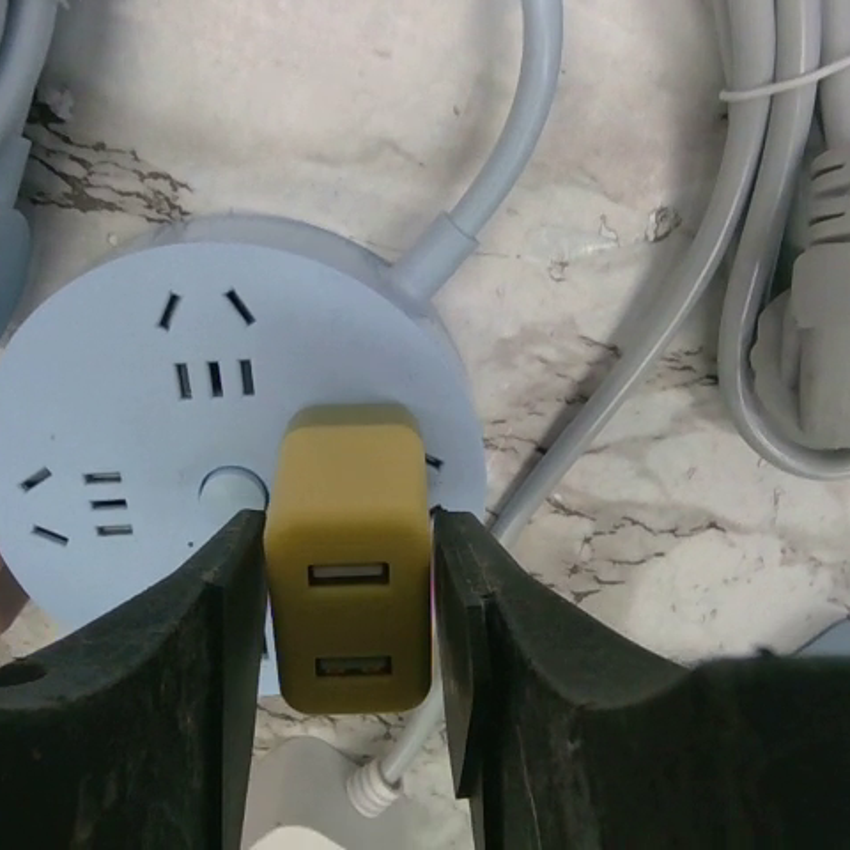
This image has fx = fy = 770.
(1) If the photo is rotated 90 degrees clockwise, which ends up farther right: the yellow plug or the round blue socket hub?
Solution: the round blue socket hub
(2) Going from the top of the image toward the bottom, which do you get to later: the round blue socket hub or the yellow plug?
Solution: the yellow plug
(3) If the left half of the photo were blacked out, could you still see the round blue socket hub?
Solution: no
